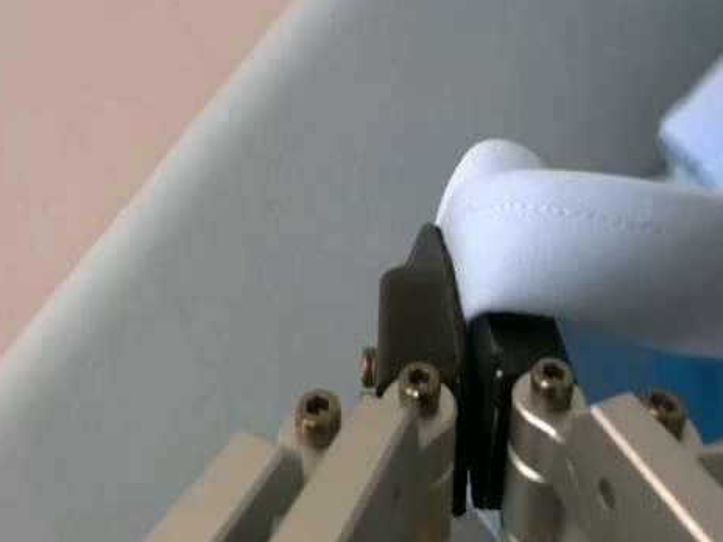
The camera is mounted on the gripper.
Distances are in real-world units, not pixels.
- Checking: how far is point 0,45 from point 401,72? A rough figure will do.
- ~41 cm
- Let me know the depth of point 232,217. A rough figure will do.
- ~50 cm
- I want the depth gap: how far behind point 479,223 is point 630,125? A rough figure will do.
- ~44 cm
- At what distance from the camera does point 0,45 appear? A rough figure will do.
- ~54 cm
- Distance of point 270,137 from the lens? A rough figure will do.
- ~50 cm
